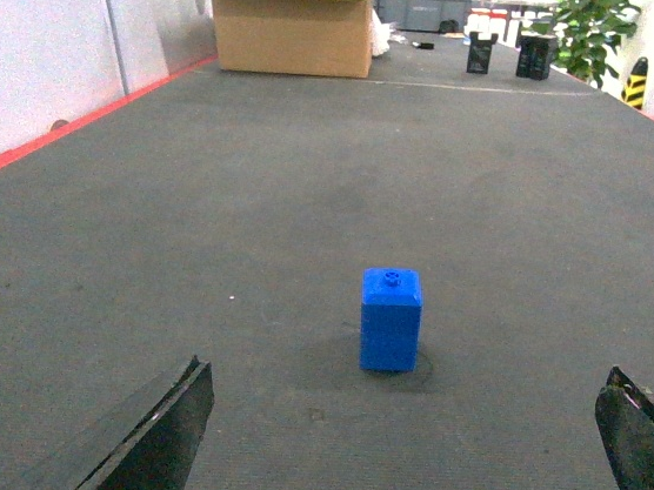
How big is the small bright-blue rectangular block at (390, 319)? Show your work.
Actual span ~ 8.3 cm
Opposite edges: (389, 370), (393, 268)
Span in the image = sqrt((393 - 389)**2 + (370 - 268)**2) = 102 px
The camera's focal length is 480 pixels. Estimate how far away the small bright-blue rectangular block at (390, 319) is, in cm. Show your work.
Distance = focal length * actual span / span in the image = 480 * 8.3 / 102 = 39.1 cm
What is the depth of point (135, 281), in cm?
47.8
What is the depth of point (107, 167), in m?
0.744
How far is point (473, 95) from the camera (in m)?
1.322
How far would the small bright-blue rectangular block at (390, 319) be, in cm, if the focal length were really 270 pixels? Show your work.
Distance = focal length * actual span / span in the image = 270 * 8.3 / 102 = 22.0 cm
